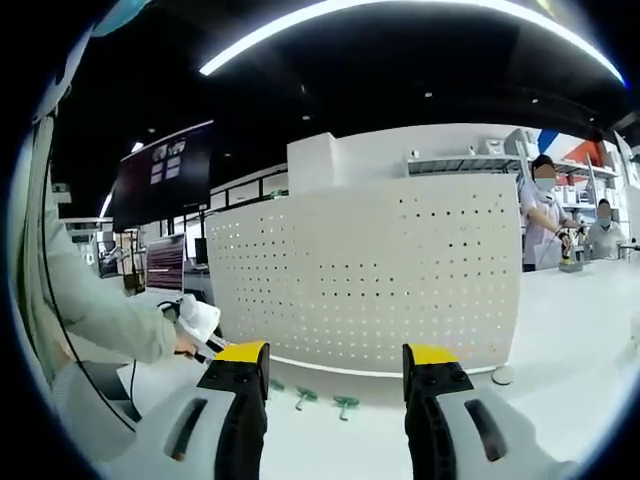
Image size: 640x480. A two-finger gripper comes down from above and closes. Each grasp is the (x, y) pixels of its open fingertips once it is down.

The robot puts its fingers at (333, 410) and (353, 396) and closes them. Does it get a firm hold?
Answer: Yes

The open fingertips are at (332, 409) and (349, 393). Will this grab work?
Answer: Yes

